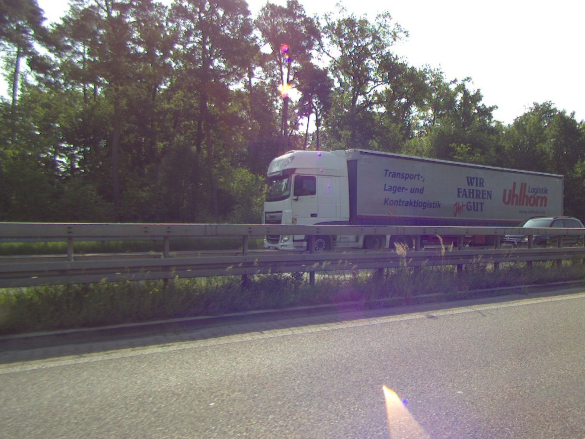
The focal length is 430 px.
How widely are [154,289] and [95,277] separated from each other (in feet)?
2.69

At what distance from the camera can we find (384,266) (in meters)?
8.92

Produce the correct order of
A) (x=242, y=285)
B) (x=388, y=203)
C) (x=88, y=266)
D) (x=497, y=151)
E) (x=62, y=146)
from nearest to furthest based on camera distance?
(x=88, y=266) < (x=242, y=285) < (x=388, y=203) < (x=62, y=146) < (x=497, y=151)

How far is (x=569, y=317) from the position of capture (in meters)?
6.21

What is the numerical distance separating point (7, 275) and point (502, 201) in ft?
64.8

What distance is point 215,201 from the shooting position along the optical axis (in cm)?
3664

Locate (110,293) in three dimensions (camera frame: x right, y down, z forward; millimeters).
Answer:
(-2592, 1016, 6433)

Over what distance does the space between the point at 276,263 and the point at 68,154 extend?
48.3 meters

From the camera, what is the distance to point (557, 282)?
9.57m

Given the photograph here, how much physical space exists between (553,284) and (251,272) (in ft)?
23.0

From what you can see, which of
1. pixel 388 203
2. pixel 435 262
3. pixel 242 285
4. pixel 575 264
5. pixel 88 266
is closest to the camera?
pixel 88 266

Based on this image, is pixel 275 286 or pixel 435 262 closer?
pixel 275 286

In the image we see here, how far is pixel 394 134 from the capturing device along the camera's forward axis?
131 ft

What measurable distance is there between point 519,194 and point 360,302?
16.9m

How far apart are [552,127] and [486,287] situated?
65.5 m

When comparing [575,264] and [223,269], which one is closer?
[223,269]

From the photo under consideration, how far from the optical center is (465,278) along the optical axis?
336 inches

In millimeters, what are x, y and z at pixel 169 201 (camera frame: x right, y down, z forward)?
(-9263, -1336, 33781)

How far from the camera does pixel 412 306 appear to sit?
721cm

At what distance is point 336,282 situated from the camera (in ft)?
23.7

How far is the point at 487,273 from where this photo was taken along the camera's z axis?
29.6 feet

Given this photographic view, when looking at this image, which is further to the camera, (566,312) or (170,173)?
(170,173)

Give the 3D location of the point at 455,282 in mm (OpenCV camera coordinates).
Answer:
(3367, 1246, 8498)
